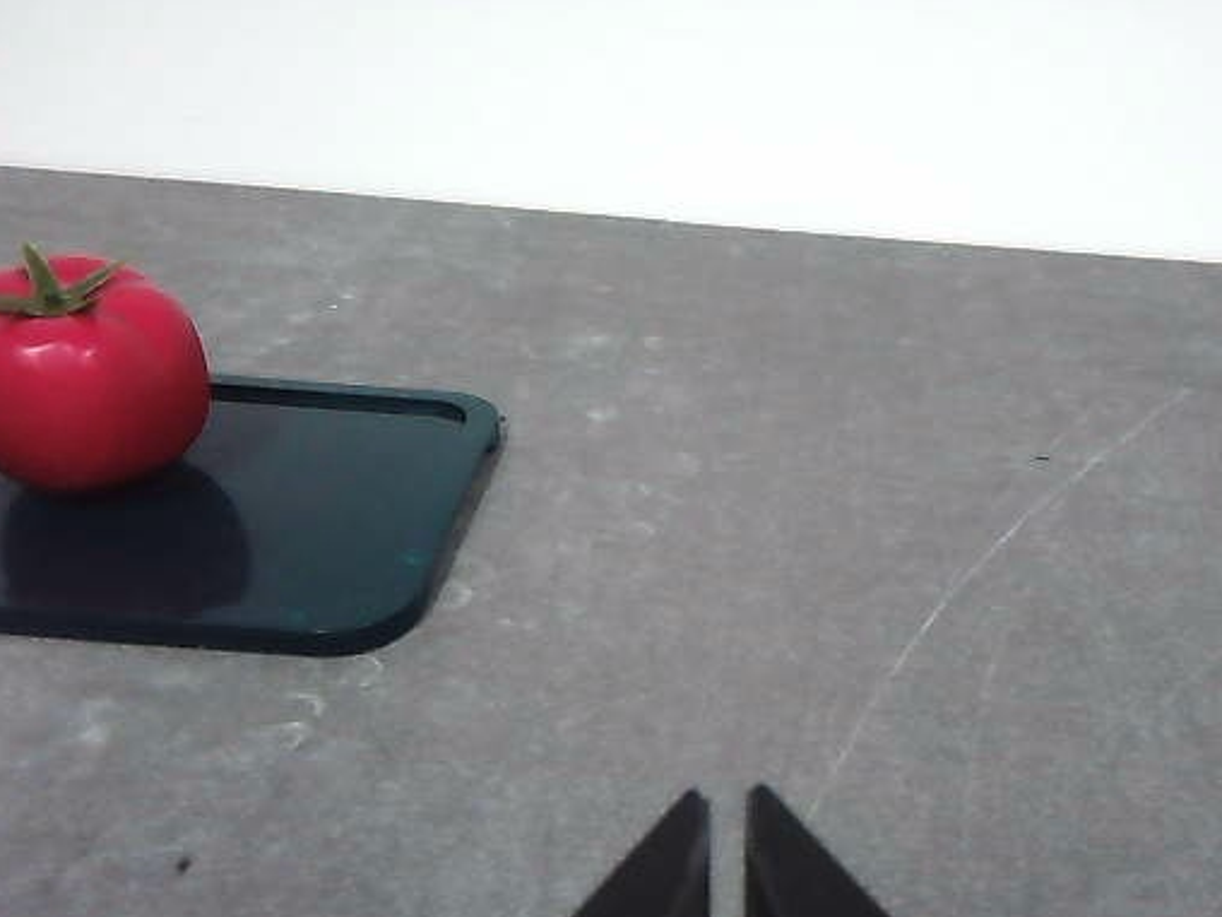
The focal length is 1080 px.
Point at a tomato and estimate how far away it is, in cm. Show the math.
Position in the image: (73, 376)
Opposite edges: (0, 270), (147, 473)
Apparent size = √((147 − 0)² + (473 − 270)²) = 251 px
Physical size ≈ 8.0 cm
Distance from the camera = focal length × physical size / apparent size = 1080 × 8.0 / 251 = 34.4 cm
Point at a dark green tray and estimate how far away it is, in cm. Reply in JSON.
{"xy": [304, 530], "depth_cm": 35.9}
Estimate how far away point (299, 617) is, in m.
0.317
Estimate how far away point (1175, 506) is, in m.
0.427
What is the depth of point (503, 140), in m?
0.669
